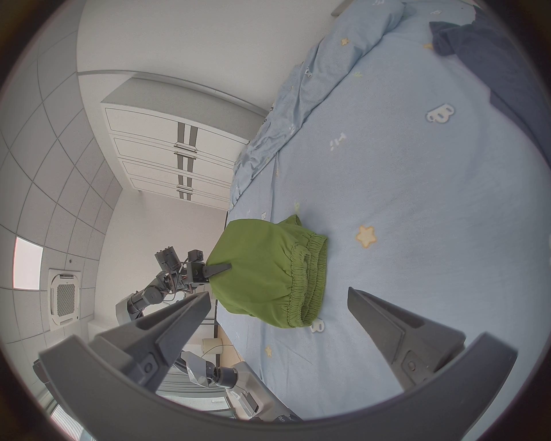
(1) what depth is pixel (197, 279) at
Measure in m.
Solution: 0.318 m from the camera.
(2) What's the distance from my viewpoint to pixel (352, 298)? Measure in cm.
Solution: The depth is 7.9 cm.
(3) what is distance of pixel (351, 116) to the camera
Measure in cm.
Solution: Close to 28.7 cm.
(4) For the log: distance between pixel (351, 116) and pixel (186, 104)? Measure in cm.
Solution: That's roughly 144.6 cm.
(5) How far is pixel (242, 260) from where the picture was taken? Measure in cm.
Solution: Close to 32.5 cm.
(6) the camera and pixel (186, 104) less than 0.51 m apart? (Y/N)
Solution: N
